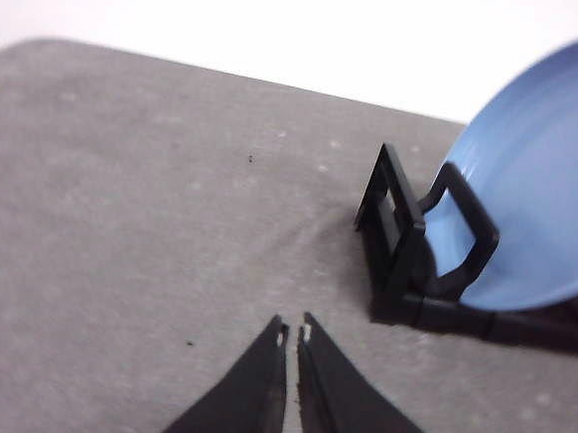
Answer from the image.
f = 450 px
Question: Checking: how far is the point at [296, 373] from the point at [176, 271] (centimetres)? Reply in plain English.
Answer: roughly 10.8 cm

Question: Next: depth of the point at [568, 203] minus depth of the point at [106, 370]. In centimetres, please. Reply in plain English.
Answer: The point at [568, 203] is farther by 8.2 cm.

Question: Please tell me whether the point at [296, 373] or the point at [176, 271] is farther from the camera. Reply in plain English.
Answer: I'd go with the point at [176, 271].

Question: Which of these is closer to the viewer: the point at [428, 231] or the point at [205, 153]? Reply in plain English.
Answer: That would be the point at [428, 231].

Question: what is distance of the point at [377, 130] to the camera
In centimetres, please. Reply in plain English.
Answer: Around 62.1 cm.

